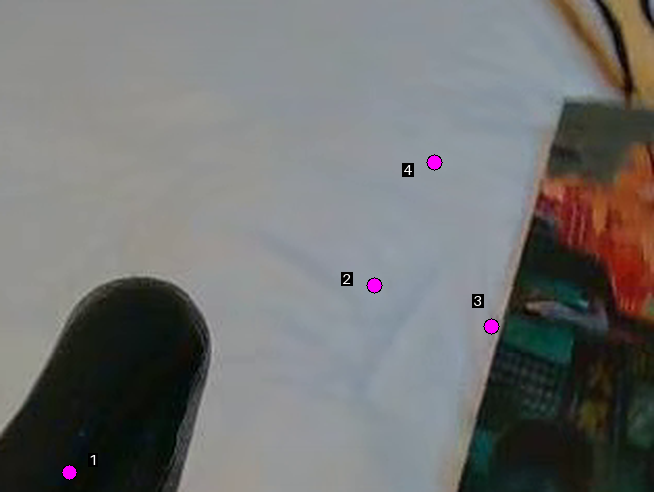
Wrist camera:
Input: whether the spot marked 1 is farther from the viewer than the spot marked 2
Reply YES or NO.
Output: NO.
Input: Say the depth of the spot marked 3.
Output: 268 mm.
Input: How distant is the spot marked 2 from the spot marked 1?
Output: 216 mm.
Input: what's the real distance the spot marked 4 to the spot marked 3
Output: 84 mm.
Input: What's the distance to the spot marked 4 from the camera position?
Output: 328 mm.
